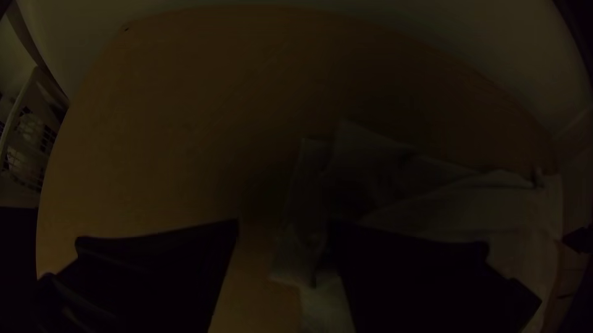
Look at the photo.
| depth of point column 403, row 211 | 122 millimetres. |
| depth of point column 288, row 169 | 141 millimetres. |
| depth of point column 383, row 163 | 128 millimetres. |
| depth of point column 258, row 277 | 116 millimetres. |
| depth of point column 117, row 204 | 122 millimetres. |
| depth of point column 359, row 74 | 178 millimetres. |
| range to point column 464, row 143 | 164 millimetres. |
